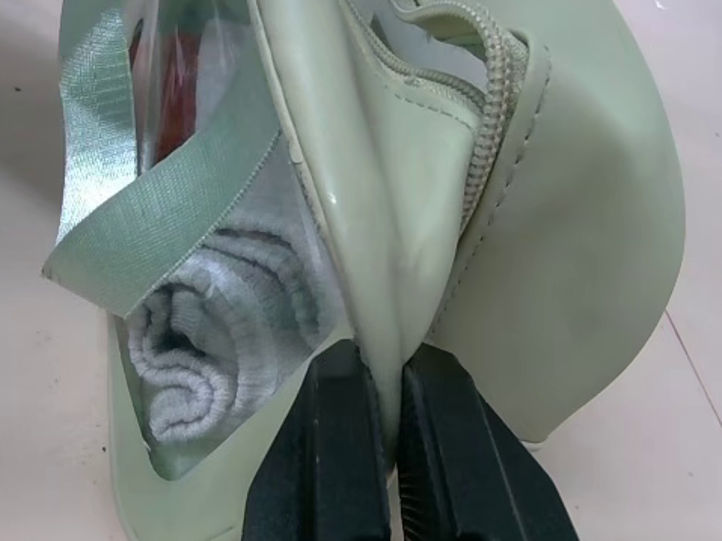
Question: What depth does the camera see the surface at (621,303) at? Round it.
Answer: approx. 0.11 m

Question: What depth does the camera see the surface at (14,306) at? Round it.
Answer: approx. 0.20 m

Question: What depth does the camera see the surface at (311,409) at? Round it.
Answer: approx. 0.07 m

